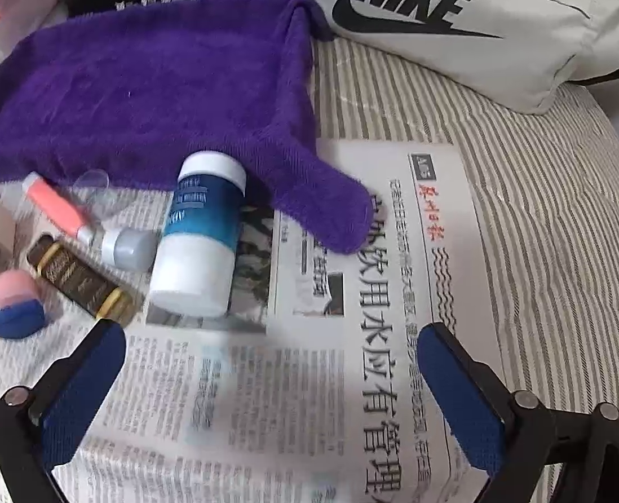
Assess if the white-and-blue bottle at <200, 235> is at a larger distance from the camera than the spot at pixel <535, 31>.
No.
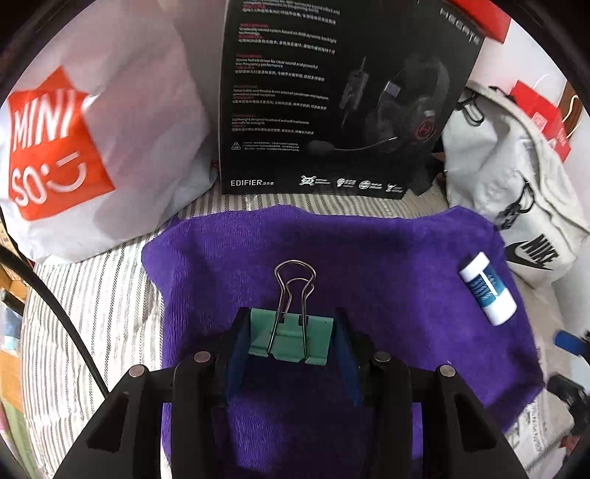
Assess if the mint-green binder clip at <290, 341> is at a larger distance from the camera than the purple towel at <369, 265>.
No.
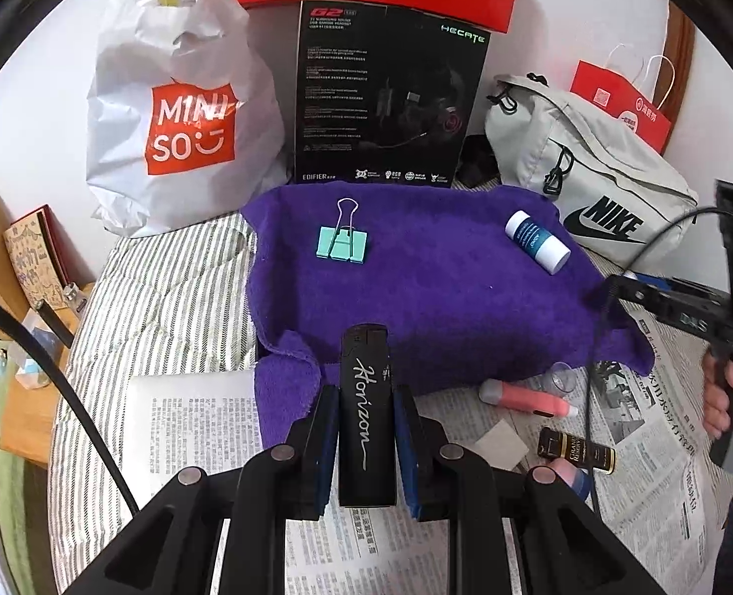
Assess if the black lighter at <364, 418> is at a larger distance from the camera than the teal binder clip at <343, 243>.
No.
